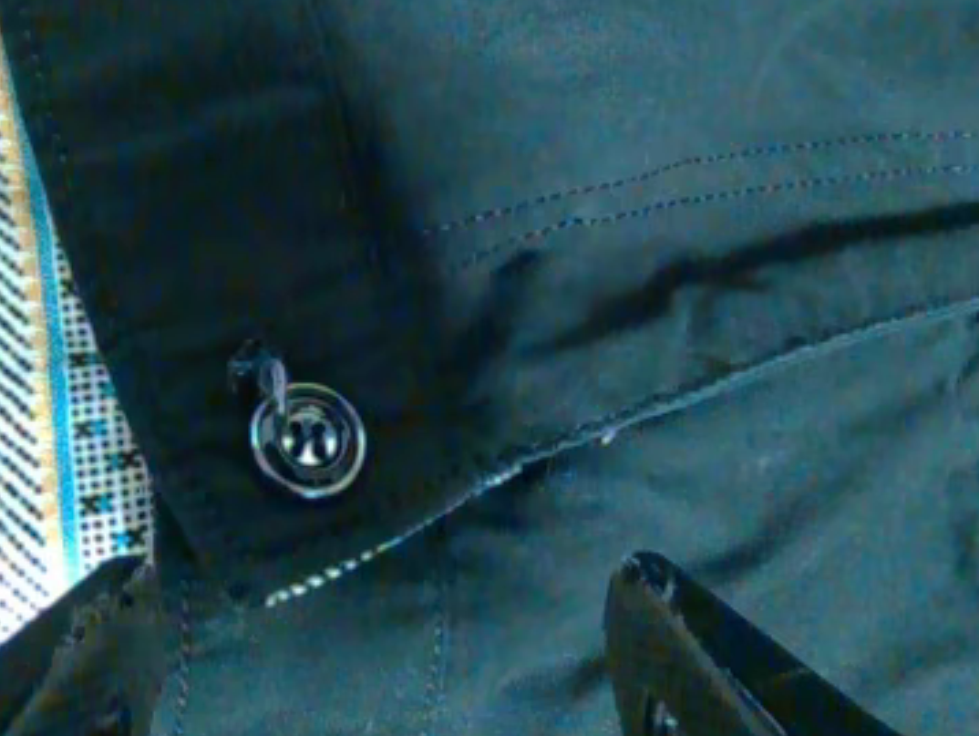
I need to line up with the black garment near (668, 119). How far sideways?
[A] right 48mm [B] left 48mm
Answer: [A] right 48mm
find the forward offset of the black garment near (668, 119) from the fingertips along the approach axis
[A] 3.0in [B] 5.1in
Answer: [A] 3.0in
